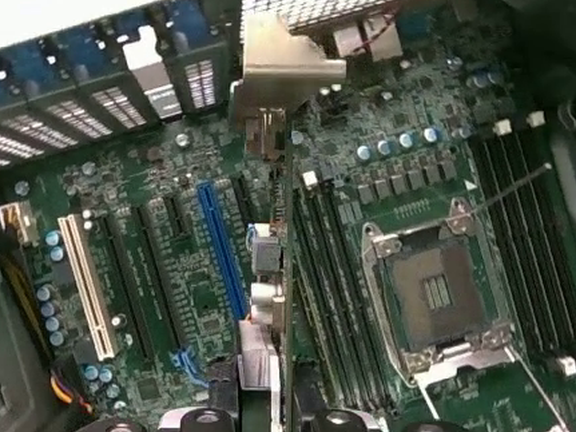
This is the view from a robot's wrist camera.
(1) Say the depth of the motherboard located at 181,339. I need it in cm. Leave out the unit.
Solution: 30.8
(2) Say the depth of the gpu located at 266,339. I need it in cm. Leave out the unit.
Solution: 15.1
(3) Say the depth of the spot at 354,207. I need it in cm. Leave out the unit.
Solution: 32.3
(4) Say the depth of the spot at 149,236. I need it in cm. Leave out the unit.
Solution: 30.7
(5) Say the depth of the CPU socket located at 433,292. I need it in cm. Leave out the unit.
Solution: 32.6
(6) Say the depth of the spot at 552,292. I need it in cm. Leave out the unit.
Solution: 33.2
